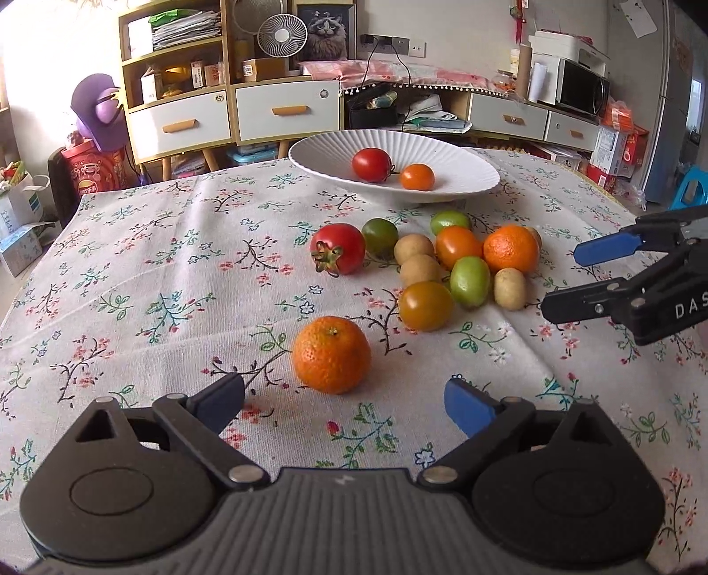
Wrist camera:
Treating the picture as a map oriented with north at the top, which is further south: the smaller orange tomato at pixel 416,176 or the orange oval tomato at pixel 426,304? the orange oval tomato
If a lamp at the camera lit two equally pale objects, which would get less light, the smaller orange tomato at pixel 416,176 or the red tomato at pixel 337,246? the smaller orange tomato
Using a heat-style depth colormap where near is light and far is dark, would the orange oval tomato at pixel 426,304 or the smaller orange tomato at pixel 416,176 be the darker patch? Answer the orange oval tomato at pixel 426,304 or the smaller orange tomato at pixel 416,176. the smaller orange tomato
